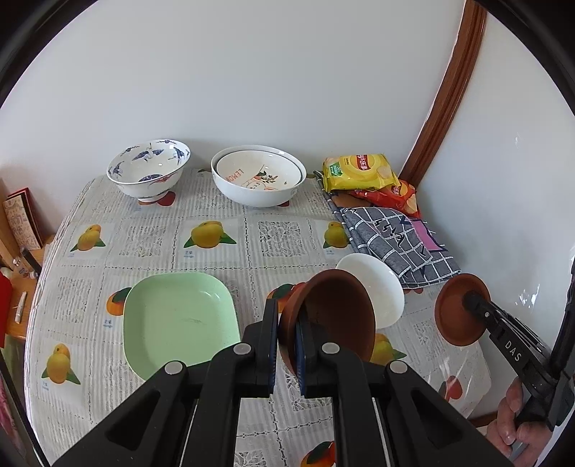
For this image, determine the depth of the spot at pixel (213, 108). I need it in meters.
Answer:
0.403 m
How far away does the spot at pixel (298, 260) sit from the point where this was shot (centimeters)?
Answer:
37.5 cm
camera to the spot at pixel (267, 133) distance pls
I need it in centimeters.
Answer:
48.4 cm
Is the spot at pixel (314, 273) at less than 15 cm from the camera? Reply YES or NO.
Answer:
NO
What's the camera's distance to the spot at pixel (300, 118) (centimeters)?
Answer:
47.2 cm
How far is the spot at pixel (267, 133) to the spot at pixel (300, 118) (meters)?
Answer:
0.088 m
